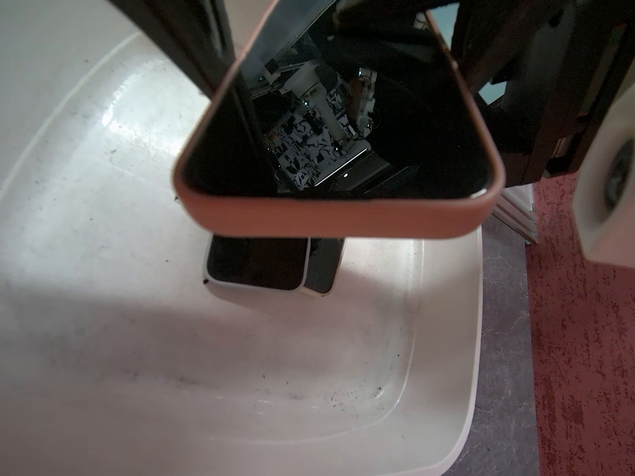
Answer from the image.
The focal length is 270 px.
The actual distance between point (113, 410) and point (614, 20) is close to 283 mm.
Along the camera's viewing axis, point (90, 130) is 191 mm out.
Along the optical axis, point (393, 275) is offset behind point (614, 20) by 222 mm.
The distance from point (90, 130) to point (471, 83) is 224 mm.
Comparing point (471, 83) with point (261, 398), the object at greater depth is point (261, 398).
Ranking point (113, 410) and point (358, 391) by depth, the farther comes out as point (358, 391).
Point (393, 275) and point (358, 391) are 119 mm apart.
